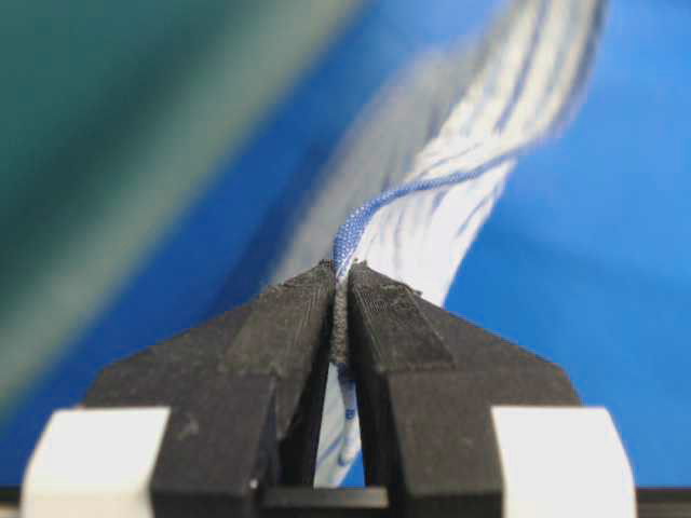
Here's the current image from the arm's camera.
- Is the spot at [170, 371] nearer the camera than the spot at [270, 104], or is it the reverse?
- the spot at [170, 371]
- Is the spot at [205, 178] nearer the camera than the spot at [173, 493], or is it the reverse?
- the spot at [173, 493]
- Is the spot at [486, 316] nearer the camera than the spot at [667, 69], or is it the reverse?
- the spot at [486, 316]
